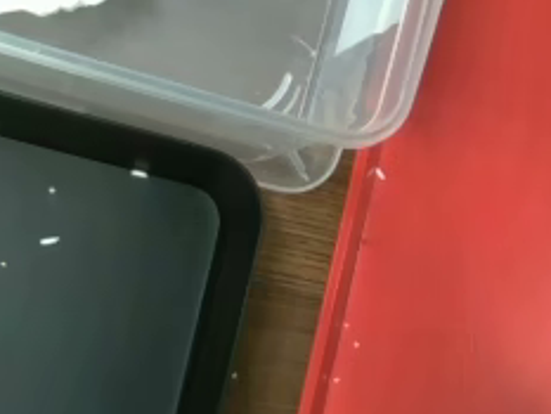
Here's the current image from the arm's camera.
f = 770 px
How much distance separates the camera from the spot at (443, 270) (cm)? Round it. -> Maybe 35 centimetres.
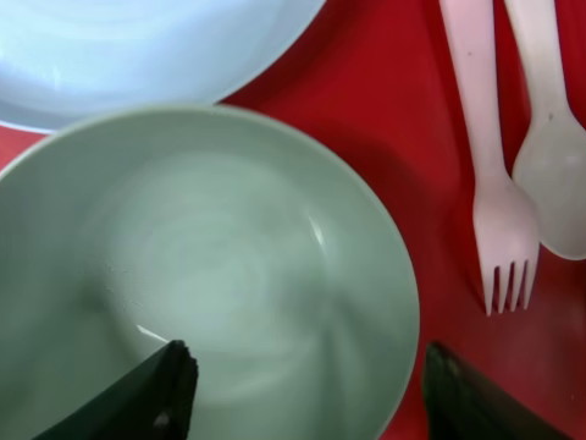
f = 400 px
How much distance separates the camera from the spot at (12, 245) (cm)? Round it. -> Maybe 11 centimetres.
